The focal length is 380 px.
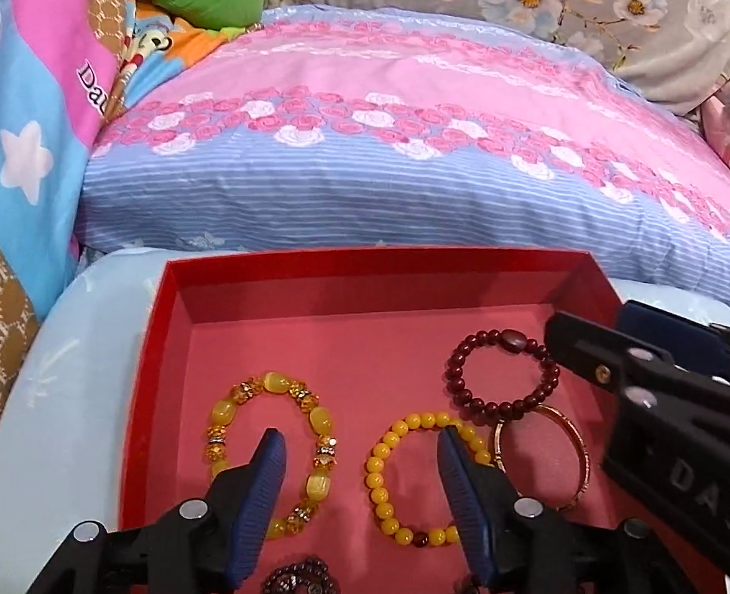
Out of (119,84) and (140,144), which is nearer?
(140,144)

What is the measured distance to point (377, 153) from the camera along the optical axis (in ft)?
0.897

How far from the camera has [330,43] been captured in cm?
51.9

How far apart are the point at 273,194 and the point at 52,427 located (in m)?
0.213

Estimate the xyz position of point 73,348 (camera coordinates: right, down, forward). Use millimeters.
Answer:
(-180, 27, 184)

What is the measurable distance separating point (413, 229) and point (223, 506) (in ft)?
0.800

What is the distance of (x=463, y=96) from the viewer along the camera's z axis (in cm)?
39.6

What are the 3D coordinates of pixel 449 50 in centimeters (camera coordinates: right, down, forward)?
(14.9, -43.8, 56.4)

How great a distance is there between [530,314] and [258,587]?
0.702ft

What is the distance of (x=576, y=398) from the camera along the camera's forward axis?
191mm

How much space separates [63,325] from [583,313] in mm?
334

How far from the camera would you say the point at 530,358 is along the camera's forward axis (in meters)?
0.207

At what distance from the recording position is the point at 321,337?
0.204m

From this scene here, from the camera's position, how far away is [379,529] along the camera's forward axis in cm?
14.1

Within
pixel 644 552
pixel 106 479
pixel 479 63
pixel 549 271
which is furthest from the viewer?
pixel 479 63

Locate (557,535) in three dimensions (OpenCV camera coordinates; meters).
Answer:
(0.040, 0.047, 0.059)

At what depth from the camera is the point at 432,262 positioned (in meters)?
0.196

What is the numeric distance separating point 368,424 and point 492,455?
6.3 centimetres

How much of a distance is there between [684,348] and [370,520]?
5.80 inches

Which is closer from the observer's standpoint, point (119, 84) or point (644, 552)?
point (644, 552)

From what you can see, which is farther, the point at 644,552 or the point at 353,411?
the point at 353,411

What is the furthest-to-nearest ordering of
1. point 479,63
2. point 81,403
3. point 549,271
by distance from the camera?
1. point 479,63
2. point 549,271
3. point 81,403

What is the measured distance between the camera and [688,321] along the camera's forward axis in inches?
4.26
